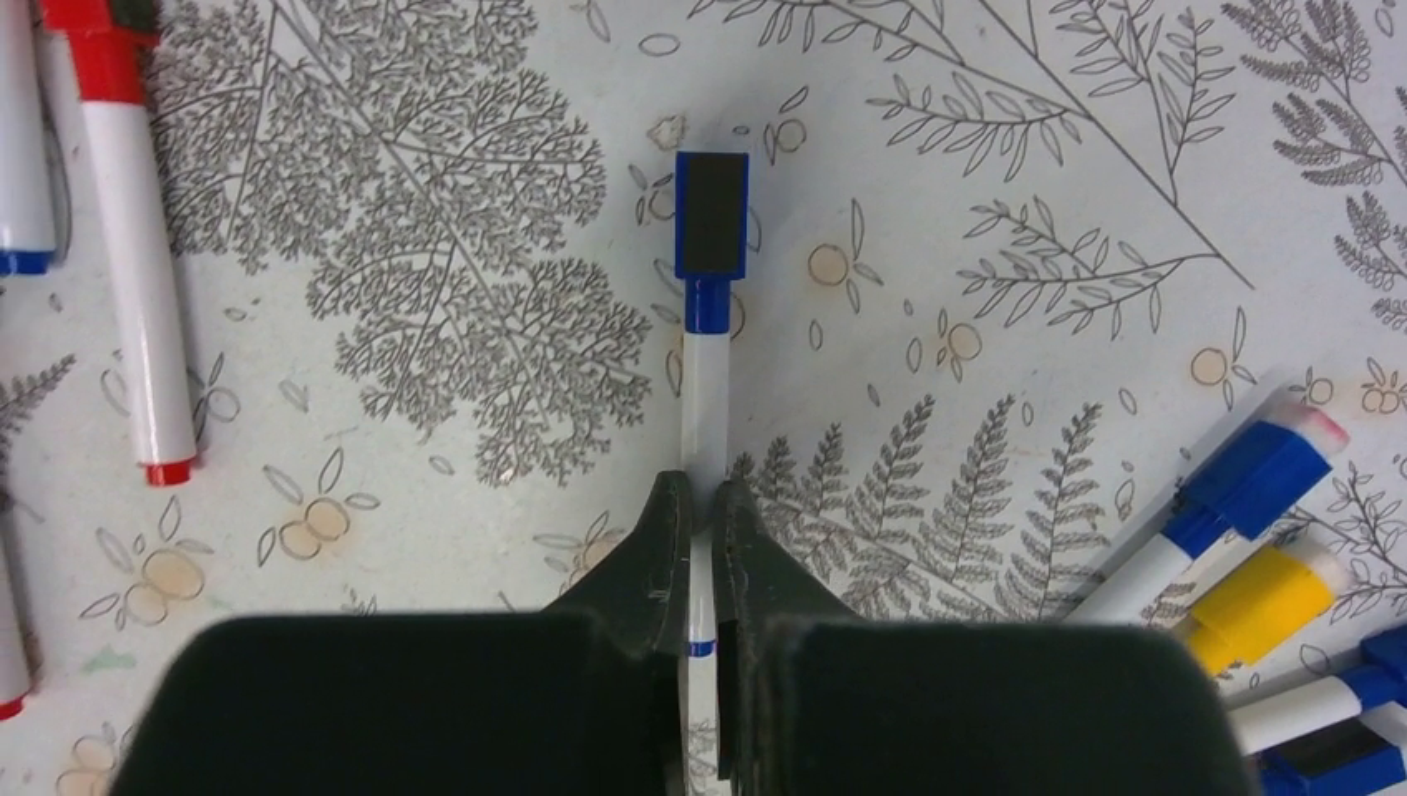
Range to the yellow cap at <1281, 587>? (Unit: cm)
15.9cm.

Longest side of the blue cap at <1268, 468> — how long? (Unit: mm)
33mm.

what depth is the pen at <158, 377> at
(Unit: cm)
13.8cm.

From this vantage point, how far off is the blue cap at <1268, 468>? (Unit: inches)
5.9in.

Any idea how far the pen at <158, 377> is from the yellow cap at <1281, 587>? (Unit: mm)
241mm.

